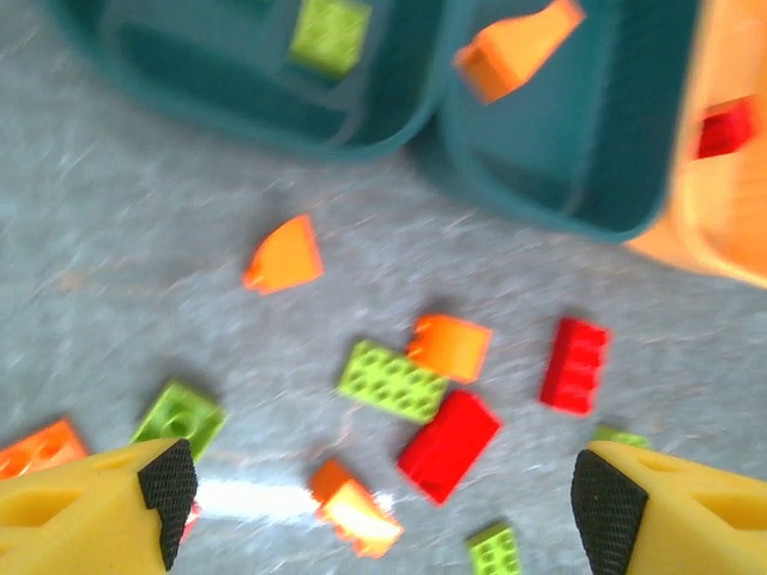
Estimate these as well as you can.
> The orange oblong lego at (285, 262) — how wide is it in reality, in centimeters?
~3.3cm
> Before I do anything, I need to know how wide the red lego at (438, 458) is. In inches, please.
~1.4in
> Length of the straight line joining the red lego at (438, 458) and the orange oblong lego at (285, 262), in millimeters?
~147mm
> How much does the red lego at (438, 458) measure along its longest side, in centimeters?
~6.2cm
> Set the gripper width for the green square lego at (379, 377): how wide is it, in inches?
~1.3in
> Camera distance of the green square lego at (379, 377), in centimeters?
~27.5cm
